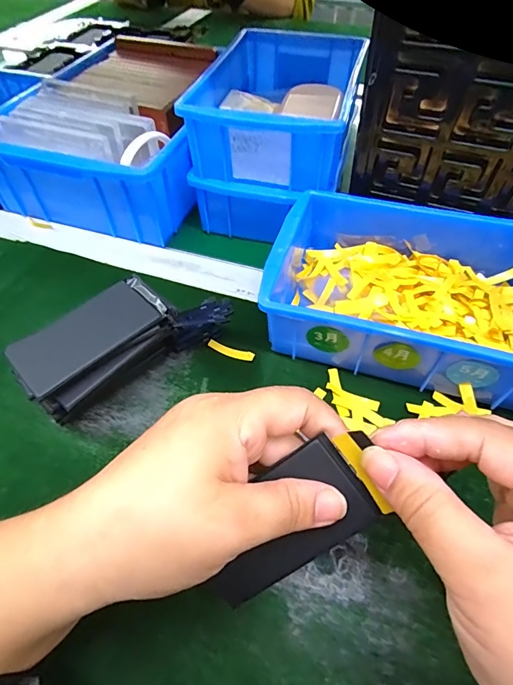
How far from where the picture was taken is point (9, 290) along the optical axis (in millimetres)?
351

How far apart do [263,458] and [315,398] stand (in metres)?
0.03

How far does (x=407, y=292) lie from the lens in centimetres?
29.9

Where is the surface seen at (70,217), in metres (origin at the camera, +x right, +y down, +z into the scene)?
(-0.192, -0.129, 0.409)

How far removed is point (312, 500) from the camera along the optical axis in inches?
6.22

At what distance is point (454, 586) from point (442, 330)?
0.19 meters

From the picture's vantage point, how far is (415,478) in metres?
0.14

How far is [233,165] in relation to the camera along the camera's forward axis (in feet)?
1.09

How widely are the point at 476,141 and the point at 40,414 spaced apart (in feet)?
1.15

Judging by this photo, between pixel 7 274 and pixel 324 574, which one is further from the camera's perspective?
pixel 7 274

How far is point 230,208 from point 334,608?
1.057 feet

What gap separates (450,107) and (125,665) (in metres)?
0.37

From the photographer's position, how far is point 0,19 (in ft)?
2.97

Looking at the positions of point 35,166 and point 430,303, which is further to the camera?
point 35,166

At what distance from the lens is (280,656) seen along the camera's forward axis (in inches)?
7.72

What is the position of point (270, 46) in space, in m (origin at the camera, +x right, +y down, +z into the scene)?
(0.015, -0.312, 0.418)

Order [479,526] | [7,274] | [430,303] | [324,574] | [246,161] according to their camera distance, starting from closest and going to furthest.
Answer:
[479,526] → [324,574] → [430,303] → [246,161] → [7,274]

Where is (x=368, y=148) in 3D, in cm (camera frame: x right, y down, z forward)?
(8.3, -14.4, 29.5)

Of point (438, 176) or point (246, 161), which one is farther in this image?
point (246, 161)

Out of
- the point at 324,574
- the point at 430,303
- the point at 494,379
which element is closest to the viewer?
the point at 324,574

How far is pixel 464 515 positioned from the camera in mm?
131

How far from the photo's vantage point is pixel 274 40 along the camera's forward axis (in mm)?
415

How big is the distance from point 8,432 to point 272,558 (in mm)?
201
